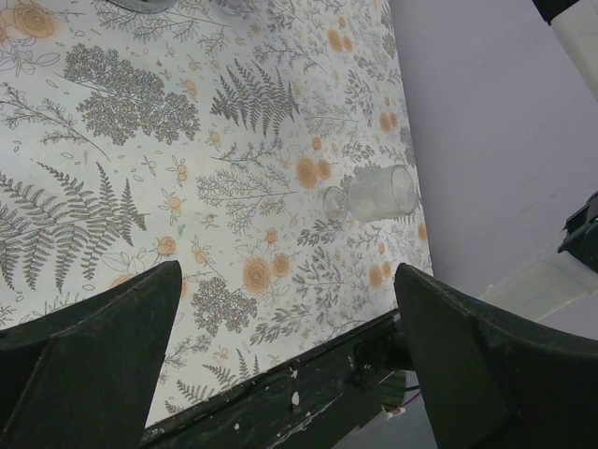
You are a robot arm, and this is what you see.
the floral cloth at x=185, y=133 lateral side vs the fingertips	Left.
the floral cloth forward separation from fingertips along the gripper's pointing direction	24 cm.
